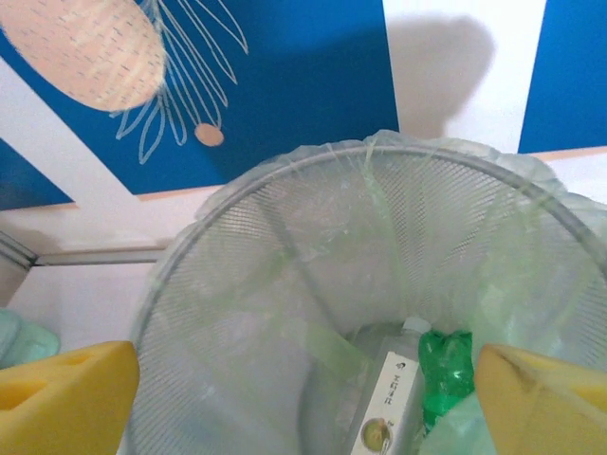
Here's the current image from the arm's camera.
- How much more distant from the viewpoint is pixel (169, 183) than pixel (555, 41)?
(a) 13.8 cm (b) 23.5 cm
- b
- i need the depth for pixel (94, 96)
(a) 83.2 cm (b) 23.0 cm (c) 12.1 cm (d) 43.8 cm
- d
- If you measured from the camera, how much farther would pixel (118, 196) be than pixel (284, 322)?
(a) 16.0 cm (b) 25.4 cm (c) 10.1 cm (d) 40.2 cm
- b
- Find the depth of pixel (537, 414).
(a) 26.8 cm (b) 13.8 cm (c) 7.1 cm (d) 51.9 cm
- c
- Judging from the image, how far is pixel (555, 41) from pixel (118, 196)?
(a) 9.8 cm (b) 59.3 cm (c) 32.6 cm (d) 17.9 cm
- b
- What is the depth value of pixel (78, 360)?
(a) 2.1 cm (b) 5.1 cm (c) 7.9 cm (d) 3.3 cm
- c
